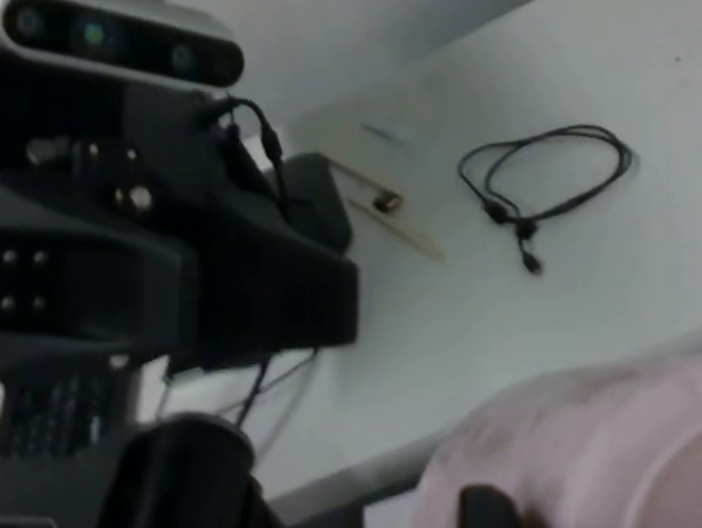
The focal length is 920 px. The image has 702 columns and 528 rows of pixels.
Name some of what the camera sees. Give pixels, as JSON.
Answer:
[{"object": "loose black cable", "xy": [542, 182]}]

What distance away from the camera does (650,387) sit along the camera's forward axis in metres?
0.108

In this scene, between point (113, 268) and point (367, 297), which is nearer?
point (113, 268)

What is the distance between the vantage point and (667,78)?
860 mm

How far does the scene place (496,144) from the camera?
90.5 cm

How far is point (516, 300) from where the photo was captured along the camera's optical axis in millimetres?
733

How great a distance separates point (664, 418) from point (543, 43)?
37.91 inches

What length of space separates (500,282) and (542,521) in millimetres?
659

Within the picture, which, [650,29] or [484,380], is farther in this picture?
[650,29]

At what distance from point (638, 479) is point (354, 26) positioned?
111.9 centimetres

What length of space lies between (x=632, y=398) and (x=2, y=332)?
0.170 m

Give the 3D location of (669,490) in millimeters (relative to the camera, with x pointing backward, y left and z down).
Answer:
(-96, -34, 24)

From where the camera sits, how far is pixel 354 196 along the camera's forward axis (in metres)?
0.954

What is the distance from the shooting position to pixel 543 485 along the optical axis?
0.111 metres

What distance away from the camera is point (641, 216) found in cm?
73.8

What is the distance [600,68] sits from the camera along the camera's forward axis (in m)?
0.929

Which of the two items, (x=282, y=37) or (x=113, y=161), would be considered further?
(x=282, y=37)

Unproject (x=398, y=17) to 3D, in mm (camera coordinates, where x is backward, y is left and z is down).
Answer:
(-1168, -59, -305)
